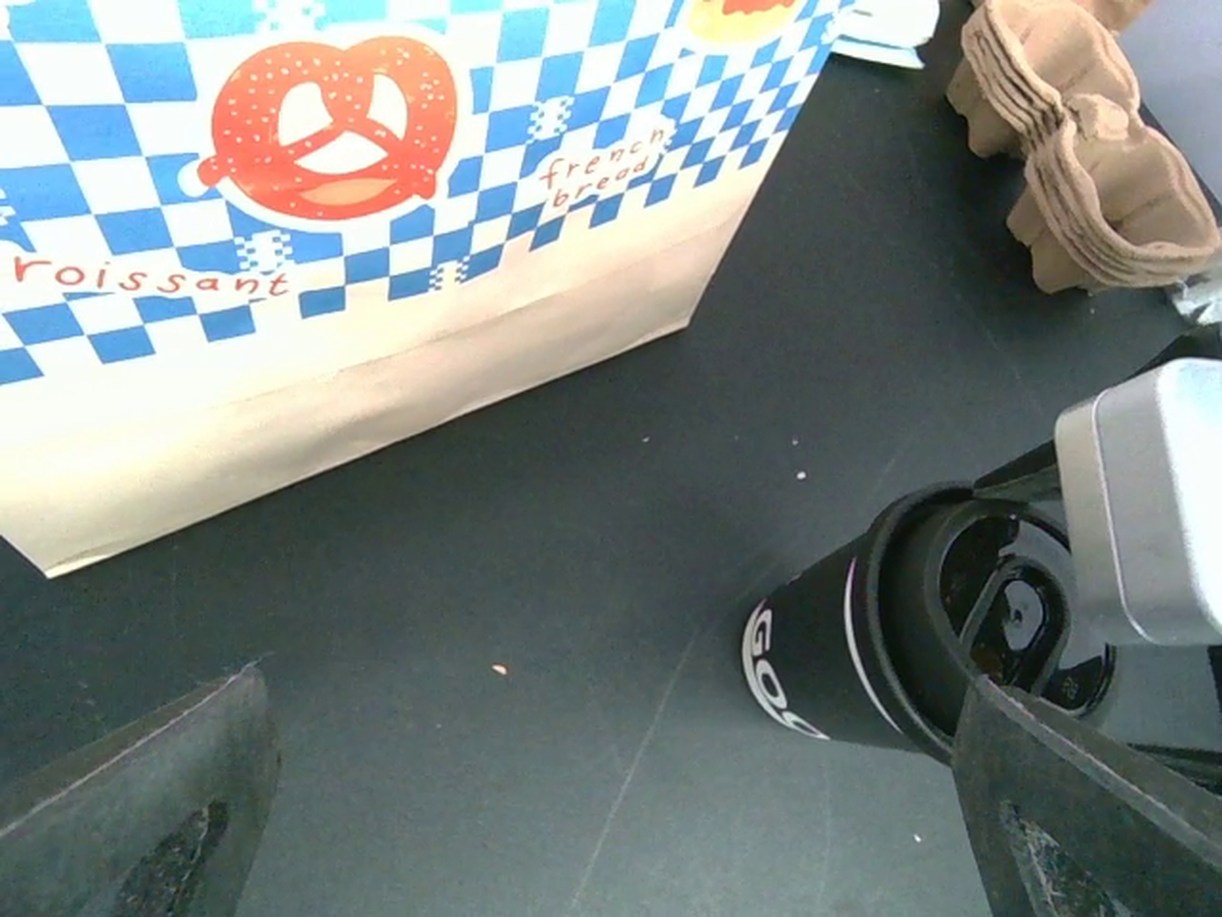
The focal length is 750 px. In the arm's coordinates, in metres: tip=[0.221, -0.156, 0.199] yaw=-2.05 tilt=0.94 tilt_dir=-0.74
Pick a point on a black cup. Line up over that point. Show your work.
Black cup: pixel (841, 660)
Spot straight below the gripper: (440, 782)
Offset right in the image ≈ 0.105 m
Offset up in the image ≈ 0.033 m
Image right, in the arm's axes = (cos(yaw), sin(yaw)) = (cos(-2.05), sin(-2.05)) = (-0.461, -0.887)
Image up, in the arm's axes = (-sin(yaw), cos(yaw)) = (0.887, -0.461)
Move = offset right * image right + offset up * image up = 0.105 * (-0.461, -0.887) + 0.033 * (0.887, -0.461) = (-0.019, -0.108) m
New position = tip + move = (0.221, -0.156) + (-0.019, -0.108) = (0.202, -0.264) m
Length of the move = sqrt((-0.019)^2 + (-0.108)^2) = 0.110 m
Already lined up (within 0.02 m)? 0.110 >= 0.02, so no
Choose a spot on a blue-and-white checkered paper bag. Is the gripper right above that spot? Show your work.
Blue-and-white checkered paper bag: pixel (382, 211)
Spot straight below the gripper: (440, 782)
Offset right in the image ≈ -0.043 m
Offset up in the image ≈ 0.119 m
Image right, in the arm's axes = (cos(yaw), sin(yaw)) = (cos(-2.05), sin(-2.05)) = (-0.461, -0.887)
Image up, in the arm's axes = (-sin(yaw), cos(yaw)) = (0.887, -0.461)
Move = offset right * image right + offset up * image up = -0.043 * (-0.461, -0.887) + 0.119 * (0.887, -0.461) = (0.125, -0.017) m
New position = tip + move = (0.221, -0.156) + (0.125, -0.017) = (0.346, -0.173) m
Length of the move = sqrt(0.125^2 + (-0.017)^2) = 0.126 m
Lined up (within 0.02 m)? 0.126 >= 0.02, so no
